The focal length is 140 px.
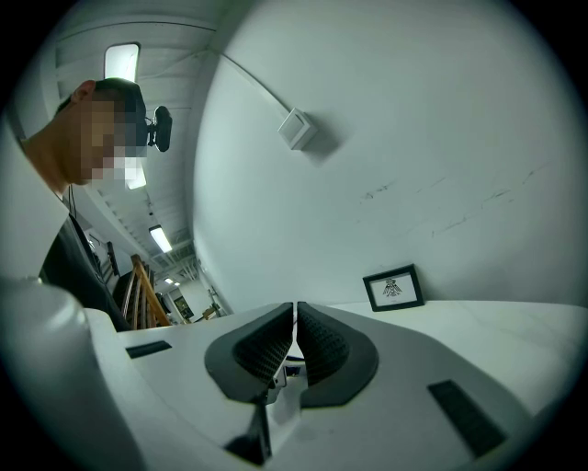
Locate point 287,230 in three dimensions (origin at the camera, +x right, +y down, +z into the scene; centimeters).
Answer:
(-2.2, -1.6, 56.6)

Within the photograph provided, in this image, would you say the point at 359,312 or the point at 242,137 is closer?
the point at 359,312

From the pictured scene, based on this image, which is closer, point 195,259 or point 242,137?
point 242,137

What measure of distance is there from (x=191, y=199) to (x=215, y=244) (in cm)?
78.9

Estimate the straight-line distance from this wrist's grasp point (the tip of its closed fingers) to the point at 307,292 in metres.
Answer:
0.577

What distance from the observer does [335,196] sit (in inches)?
14.87

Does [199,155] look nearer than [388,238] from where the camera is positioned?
No

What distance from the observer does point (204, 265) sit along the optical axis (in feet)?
9.116

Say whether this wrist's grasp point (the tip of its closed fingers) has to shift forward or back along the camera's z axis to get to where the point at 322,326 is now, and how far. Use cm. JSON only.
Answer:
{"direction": "back", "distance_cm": 3.2}

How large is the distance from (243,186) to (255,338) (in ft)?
2.331

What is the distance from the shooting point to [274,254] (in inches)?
27.43

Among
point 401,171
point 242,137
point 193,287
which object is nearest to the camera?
point 401,171

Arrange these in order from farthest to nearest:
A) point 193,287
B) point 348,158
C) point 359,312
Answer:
point 193,287
point 359,312
point 348,158

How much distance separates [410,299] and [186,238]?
3832 millimetres

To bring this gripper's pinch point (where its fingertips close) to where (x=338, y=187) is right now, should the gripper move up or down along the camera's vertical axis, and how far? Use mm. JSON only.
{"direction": "up", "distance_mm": 184}

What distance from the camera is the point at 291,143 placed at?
35.4 centimetres

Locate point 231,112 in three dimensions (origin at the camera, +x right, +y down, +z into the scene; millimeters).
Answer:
(-303, -601, 521)

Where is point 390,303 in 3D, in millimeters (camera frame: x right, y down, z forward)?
(283, 197, 326)

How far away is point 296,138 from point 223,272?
1.805 m

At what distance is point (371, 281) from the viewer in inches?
14.62

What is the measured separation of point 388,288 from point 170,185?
8.065 feet

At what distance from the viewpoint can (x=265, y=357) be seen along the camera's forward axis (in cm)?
7.2

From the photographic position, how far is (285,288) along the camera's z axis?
75.2 cm

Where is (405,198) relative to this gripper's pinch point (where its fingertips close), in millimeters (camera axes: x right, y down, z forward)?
(265, -136, 154)

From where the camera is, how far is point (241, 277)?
3.997ft

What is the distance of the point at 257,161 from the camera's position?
0.530 meters

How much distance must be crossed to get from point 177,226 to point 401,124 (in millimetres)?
3520
